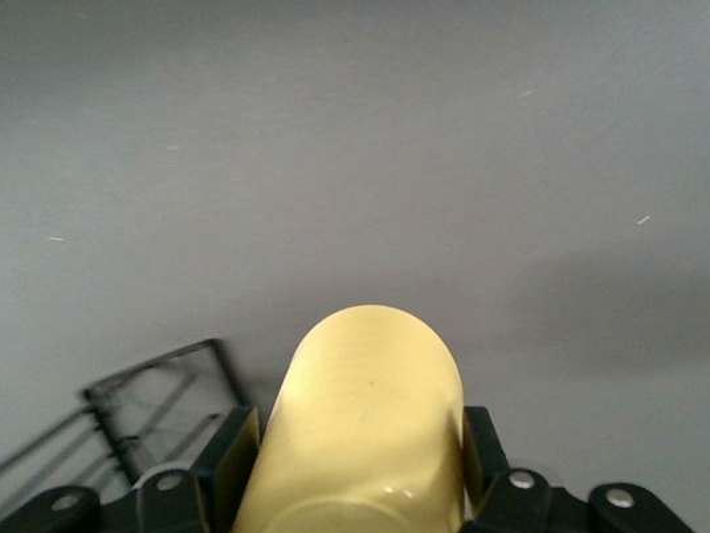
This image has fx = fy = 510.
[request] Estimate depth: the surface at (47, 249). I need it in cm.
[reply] About 42 cm from the camera.
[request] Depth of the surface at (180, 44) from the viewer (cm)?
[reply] 36 cm.
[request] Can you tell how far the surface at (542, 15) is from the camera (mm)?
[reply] Its depth is about 300 mm.
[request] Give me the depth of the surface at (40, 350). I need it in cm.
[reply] I'd say 45 cm.
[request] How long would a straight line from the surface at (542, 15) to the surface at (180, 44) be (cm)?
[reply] About 24 cm, straight-line.
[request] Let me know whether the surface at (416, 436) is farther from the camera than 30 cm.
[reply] Nope
